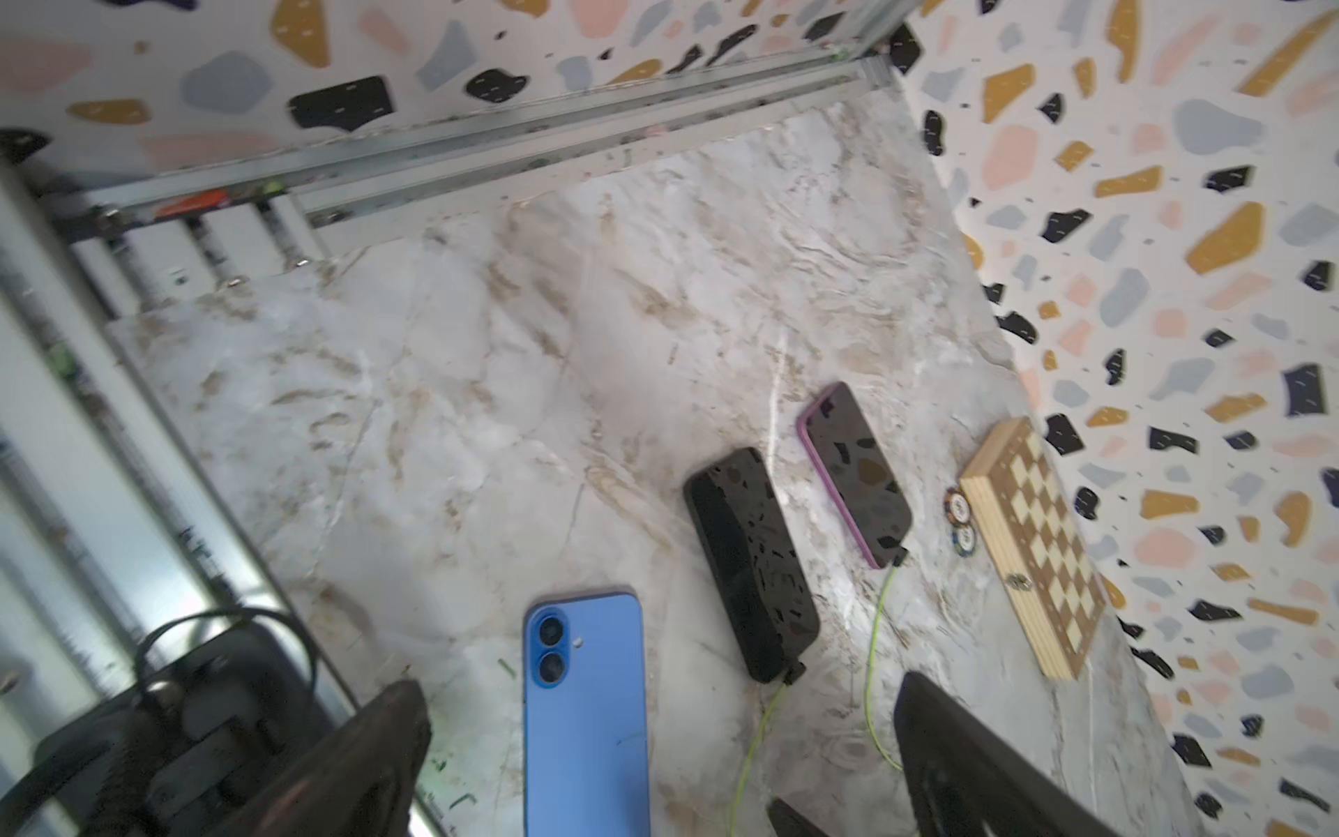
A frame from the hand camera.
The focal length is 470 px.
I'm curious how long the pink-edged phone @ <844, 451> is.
About 15.8 cm

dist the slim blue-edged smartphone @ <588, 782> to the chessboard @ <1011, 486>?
About 47.0 cm

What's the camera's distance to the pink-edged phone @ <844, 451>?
About 39.0 cm

